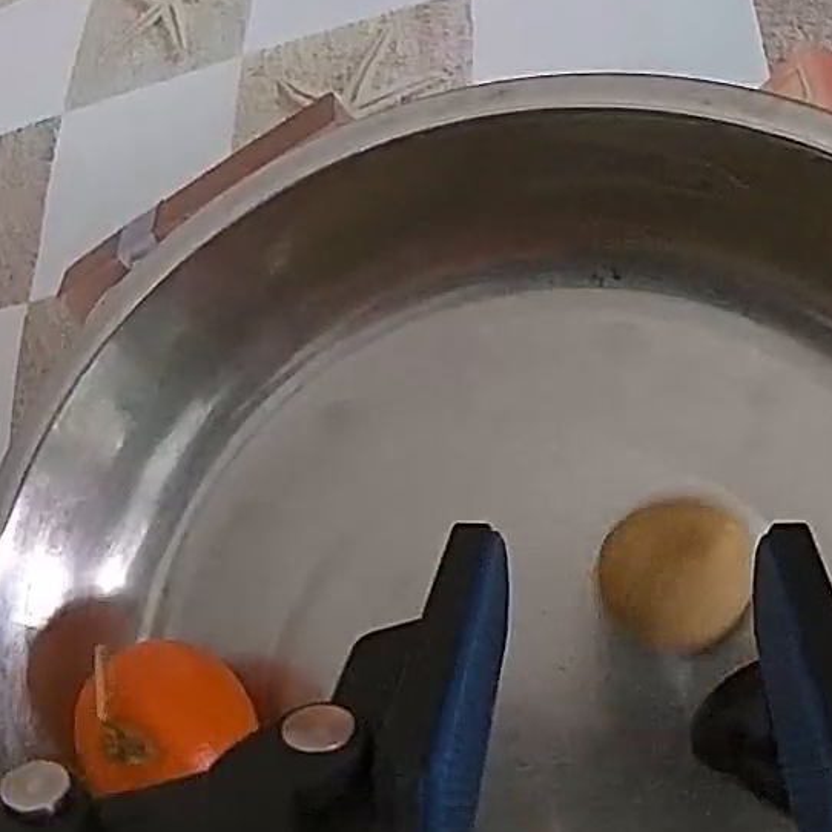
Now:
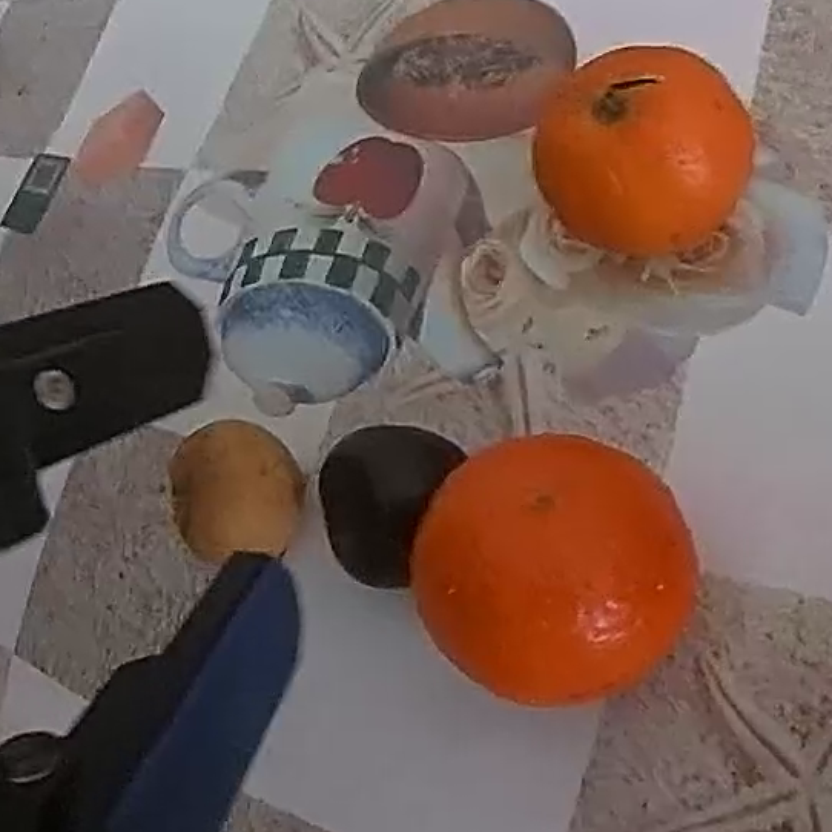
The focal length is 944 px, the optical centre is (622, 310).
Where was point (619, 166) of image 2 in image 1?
out of view
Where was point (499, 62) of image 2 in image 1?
out of view
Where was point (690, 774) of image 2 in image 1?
out of view
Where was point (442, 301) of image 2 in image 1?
out of view
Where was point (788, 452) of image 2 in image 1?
out of view
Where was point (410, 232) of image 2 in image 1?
out of view
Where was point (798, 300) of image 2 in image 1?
out of view
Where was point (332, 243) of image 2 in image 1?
out of view
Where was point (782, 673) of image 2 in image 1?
out of view
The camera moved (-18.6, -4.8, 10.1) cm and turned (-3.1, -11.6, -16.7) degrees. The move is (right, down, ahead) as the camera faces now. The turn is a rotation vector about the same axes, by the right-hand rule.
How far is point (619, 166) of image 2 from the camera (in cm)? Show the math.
In image 1: out of view, so can't triangulate
Depth ~ 14.7 cm
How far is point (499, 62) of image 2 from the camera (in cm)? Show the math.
In image 1: out of view, so can't triangulate
Depth ~ 19.7 cm
